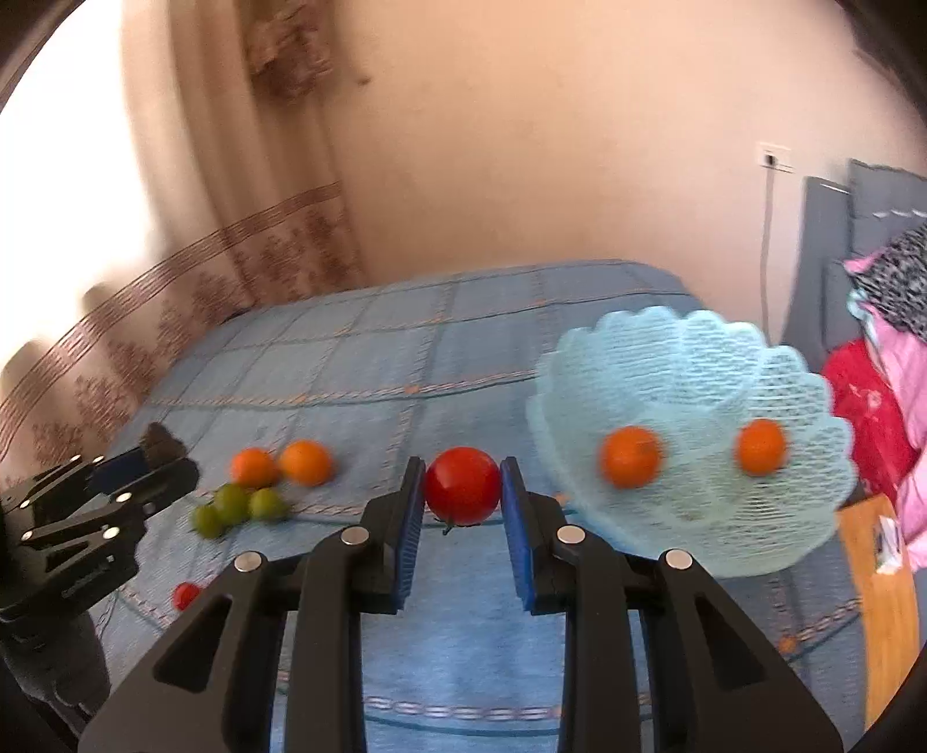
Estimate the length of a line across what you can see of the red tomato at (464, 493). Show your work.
True span ≈ 2.6 cm
Edge pixels: (456, 448), (470, 525)
Span in pixels = sqrt((470 - 456)^2 + (525 - 448)^2) = 78 px
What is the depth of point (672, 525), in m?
0.168
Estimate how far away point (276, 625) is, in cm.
5.5
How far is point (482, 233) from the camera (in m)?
1.089
